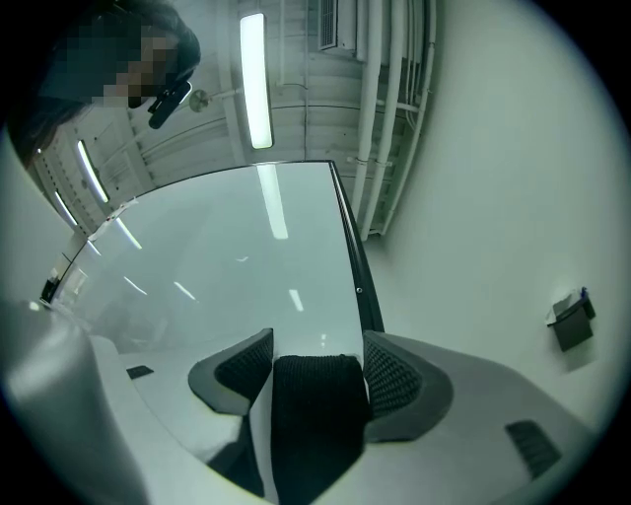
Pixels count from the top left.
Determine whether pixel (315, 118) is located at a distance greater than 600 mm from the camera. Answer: Yes
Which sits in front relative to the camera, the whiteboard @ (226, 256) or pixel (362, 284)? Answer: Pixel (362, 284)
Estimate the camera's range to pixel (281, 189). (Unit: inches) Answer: 11.6 in
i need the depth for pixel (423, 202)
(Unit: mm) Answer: 1064 mm
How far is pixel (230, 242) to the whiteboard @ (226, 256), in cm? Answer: 2.8 cm
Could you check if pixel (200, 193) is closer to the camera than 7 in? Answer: No
